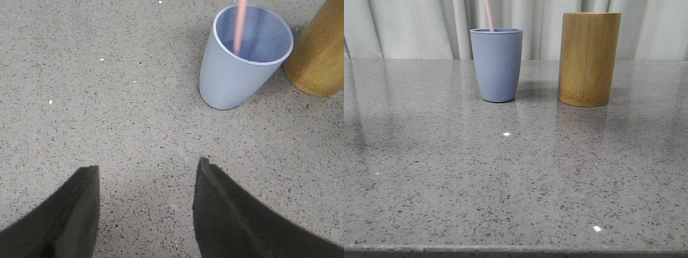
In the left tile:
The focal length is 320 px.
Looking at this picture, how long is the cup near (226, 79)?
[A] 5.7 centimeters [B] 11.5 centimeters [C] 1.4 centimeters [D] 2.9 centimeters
[B]
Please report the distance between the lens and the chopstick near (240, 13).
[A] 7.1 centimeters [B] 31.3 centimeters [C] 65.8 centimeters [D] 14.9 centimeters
[B]
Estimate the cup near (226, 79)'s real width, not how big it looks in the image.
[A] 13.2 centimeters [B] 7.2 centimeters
[B]
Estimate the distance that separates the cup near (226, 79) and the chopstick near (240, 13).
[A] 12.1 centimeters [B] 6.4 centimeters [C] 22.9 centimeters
[B]
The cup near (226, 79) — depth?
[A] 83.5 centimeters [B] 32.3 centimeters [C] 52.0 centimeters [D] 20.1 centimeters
[B]
